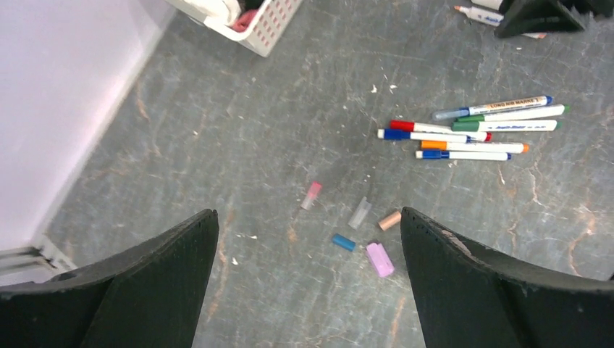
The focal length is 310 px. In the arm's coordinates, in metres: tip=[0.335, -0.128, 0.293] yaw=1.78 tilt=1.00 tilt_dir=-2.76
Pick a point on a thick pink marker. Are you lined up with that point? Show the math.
Thick pink marker: pixel (376, 253)
Where the gripper would land if it went straight down: (364, 207)
Offset right in the image ≈ 0.014 m
Offset up in the image ≈ -0.058 m
Image right, in the arm's axes = (cos(yaw), sin(yaw)) = (cos(1.78), sin(1.78)) = (-0.208, 0.978)
Image up, in the arm's axes = (-sin(yaw), cos(yaw)) = (-0.978, -0.208)
Move = offset right * image right + offset up * image up = 0.014 * (-0.208, 0.978) + (-0.058) * (-0.978, -0.208) = (0.054, 0.026) m
New position = tip + move = (0.335, -0.128) + (0.054, 0.026) = (0.389, -0.102) m
Distance to move = sqrt(0.054^2 + 0.026^2) = 0.060 m
Lined up (within 0.02 m)? 0.060 >= 0.02, so no
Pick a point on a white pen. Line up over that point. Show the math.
White pen: pixel (486, 17)
Where the gripper would land if it went straight down: (364, 207)
Offset right in the image ≈ 0.161 m
Offset up in the image ≈ 0.240 m
Image right, in the arm's axes = (cos(yaw), sin(yaw)) = (cos(1.78), sin(1.78)) = (-0.208, 0.978)
Image up, in the arm's axes = (-sin(yaw), cos(yaw)) = (-0.978, -0.208)
Move = offset right * image right + offset up * image up = 0.161 * (-0.208, 0.978) + 0.240 * (-0.978, -0.208) = (-0.268, 0.108) m
New position = tip + move = (0.335, -0.128) + (-0.268, 0.108) = (0.067, -0.020) m
Distance to move = sqrt((-0.268)^2 + 0.108^2) = 0.289 m
Lined up to begin with (within 0.02 m)? 0.289 >= 0.02, so no
